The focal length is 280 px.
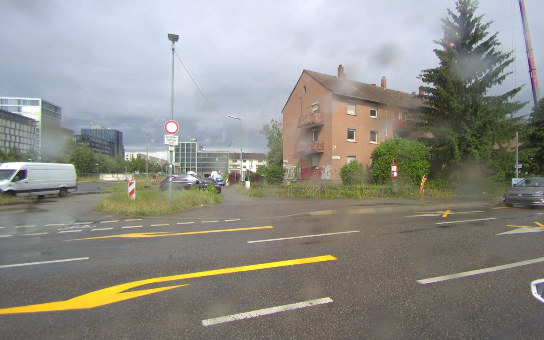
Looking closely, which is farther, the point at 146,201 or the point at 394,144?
the point at 394,144

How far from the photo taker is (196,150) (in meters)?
12.5

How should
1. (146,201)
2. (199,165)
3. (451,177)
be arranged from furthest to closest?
1. (451,177)
2. (199,165)
3. (146,201)

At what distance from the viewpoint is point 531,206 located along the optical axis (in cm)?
1298

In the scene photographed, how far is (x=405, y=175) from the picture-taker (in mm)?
25392

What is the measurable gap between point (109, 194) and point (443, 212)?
51.8ft

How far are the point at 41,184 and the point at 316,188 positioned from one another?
781 inches

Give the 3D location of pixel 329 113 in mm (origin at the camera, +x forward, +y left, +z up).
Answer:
(28167, -5630, 5704)

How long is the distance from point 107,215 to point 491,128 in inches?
1270

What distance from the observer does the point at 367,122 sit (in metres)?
30.7

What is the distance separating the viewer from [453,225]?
7.77 m

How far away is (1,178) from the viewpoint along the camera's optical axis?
17841 millimetres

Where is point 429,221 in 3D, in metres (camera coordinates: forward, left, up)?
(8.31, -4.63, -1.41)

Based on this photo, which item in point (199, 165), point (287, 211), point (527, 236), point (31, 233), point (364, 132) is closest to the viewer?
point (527, 236)

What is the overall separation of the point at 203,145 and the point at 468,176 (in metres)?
25.2

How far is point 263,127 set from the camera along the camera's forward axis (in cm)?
5846

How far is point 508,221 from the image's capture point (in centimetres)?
843

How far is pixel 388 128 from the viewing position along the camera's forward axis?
3243 centimetres

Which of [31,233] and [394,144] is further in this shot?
[394,144]

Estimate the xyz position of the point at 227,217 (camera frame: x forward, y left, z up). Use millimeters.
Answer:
(9554, 1583, -1501)

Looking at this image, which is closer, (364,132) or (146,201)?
(146,201)

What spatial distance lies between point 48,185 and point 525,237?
2698 cm

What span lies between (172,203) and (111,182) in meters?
27.3
